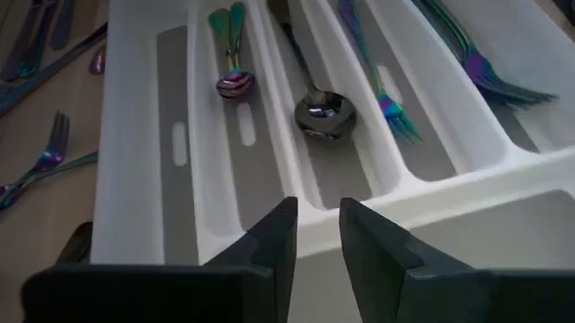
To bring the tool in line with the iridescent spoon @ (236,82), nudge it left.
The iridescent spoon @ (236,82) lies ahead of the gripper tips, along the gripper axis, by 17cm.
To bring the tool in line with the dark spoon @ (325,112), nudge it right.
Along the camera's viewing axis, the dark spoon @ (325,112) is 22cm out.
